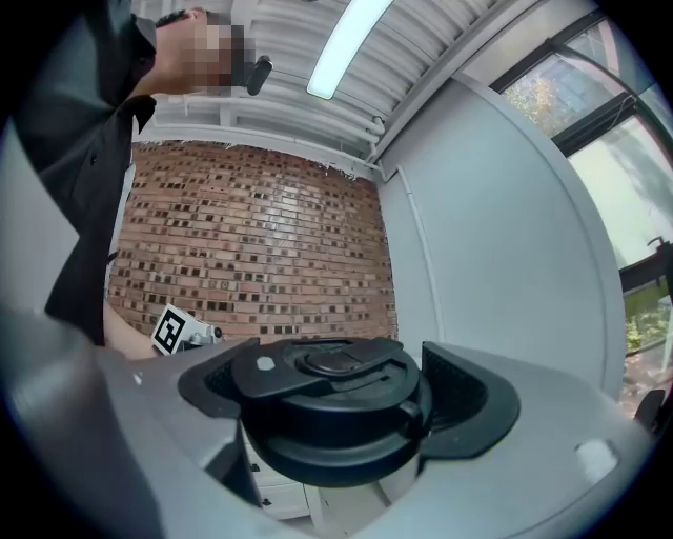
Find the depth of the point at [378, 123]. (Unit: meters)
1.23
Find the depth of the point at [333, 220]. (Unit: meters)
1.24
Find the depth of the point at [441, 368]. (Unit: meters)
0.08
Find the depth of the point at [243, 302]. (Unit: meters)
0.82
